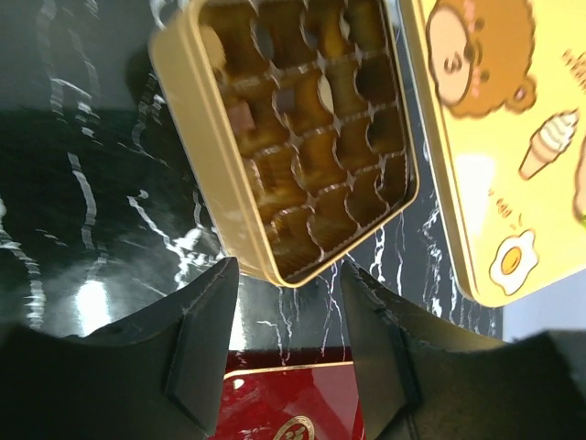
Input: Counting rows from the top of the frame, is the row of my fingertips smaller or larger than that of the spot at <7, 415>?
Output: Smaller.
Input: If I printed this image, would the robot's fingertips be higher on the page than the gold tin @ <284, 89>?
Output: No.
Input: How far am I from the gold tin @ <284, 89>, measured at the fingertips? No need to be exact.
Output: 15 centimetres.
